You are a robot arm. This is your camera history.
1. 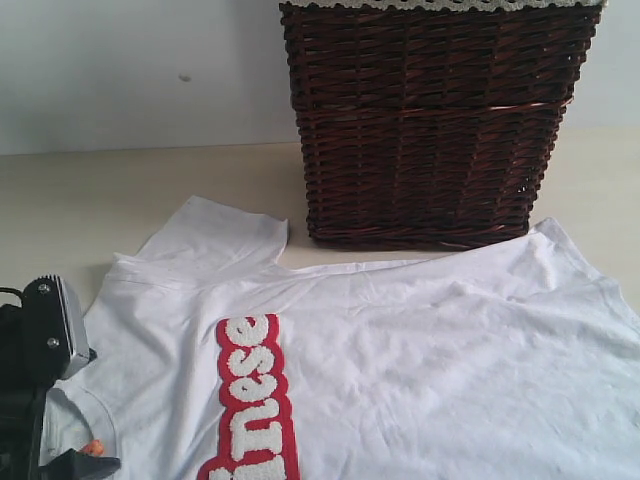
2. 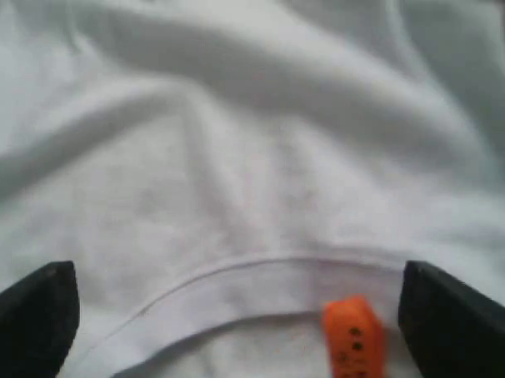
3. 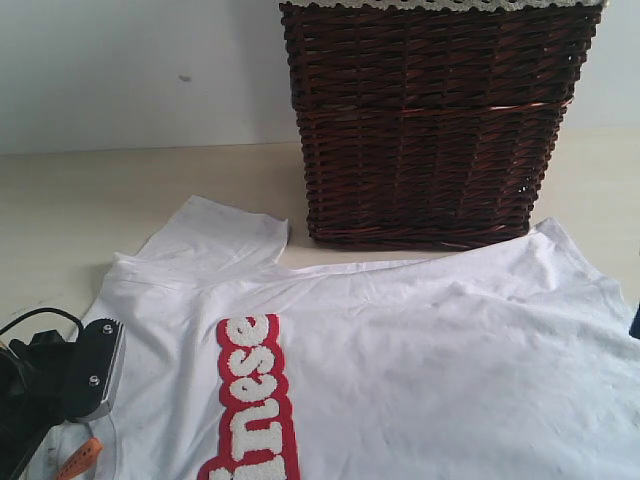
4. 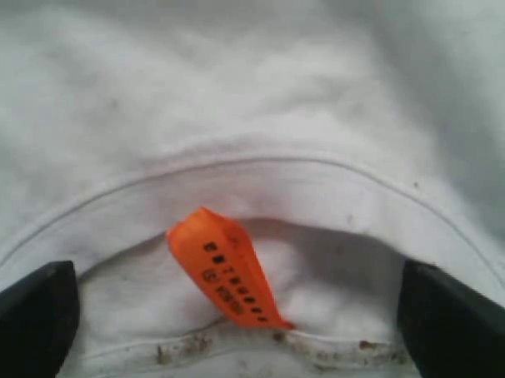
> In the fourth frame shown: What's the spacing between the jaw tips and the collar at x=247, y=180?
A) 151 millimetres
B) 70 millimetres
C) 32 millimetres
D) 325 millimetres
C) 32 millimetres
